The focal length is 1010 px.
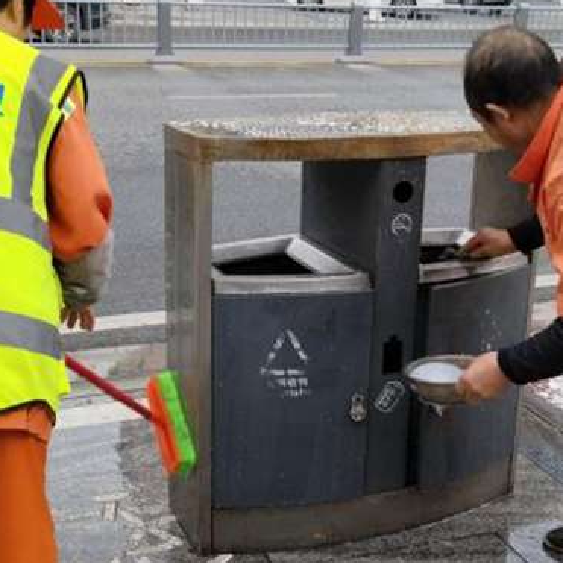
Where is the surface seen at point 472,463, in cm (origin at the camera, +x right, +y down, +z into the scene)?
(60, 57, 313)

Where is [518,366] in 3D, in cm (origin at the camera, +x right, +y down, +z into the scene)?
(52, 19, 223)

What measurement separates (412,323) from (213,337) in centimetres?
59

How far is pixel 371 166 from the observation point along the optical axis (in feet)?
9.12

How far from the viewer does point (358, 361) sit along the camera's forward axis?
9.34ft

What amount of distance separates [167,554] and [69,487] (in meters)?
0.56

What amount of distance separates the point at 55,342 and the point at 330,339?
104 cm

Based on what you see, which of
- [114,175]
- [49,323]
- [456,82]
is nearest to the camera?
[49,323]

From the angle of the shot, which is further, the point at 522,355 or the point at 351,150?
the point at 351,150

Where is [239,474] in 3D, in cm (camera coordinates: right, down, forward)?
(-12, 54, 284)

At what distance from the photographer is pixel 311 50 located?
56.7ft

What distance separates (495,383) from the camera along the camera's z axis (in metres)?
2.29

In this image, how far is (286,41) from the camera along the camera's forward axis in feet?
56.0

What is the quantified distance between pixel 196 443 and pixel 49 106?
48.9 inches

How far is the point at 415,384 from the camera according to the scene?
8.38 ft

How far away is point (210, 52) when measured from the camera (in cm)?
1660

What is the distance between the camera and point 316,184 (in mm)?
3104

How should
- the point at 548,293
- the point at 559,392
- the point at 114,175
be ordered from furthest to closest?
1. the point at 114,175
2. the point at 548,293
3. the point at 559,392

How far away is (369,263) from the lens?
2841 mm

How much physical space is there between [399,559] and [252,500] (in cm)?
48

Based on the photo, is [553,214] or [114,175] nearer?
[553,214]

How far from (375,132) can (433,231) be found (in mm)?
618

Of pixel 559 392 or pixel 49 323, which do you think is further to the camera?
pixel 559 392
